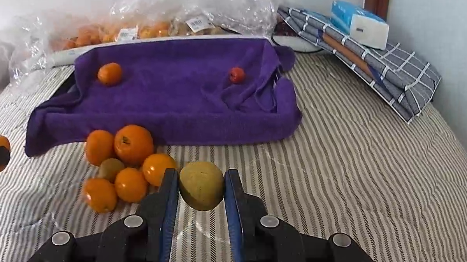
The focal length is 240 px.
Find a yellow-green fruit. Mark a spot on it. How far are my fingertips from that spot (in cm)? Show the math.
Where the fingertips would meet: at (202, 181), depth ≈ 12.9 cm
Yellow-green fruit: at (201, 183), depth ≈ 10.5 cm
Forward = object depth − fingertip depth = 10.5 − 12.9 = -2.4 cm
Right of the fingertips ≈ -0.1 cm
Down from the fingertips ≈ -0.6 cm
Straight-line distance = √(forward² + right² + down²) = √((-2.4)² + (-0.1)² + (-0.6)²) = 2.5 cm
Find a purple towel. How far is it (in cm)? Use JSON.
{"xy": [176, 90], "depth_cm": 33.7}
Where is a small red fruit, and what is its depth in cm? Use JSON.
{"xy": [236, 74], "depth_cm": 33.2}
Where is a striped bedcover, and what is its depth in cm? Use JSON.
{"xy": [374, 177], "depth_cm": 20.6}
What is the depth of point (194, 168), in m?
0.11
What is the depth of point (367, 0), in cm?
49.0
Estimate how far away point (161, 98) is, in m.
0.33
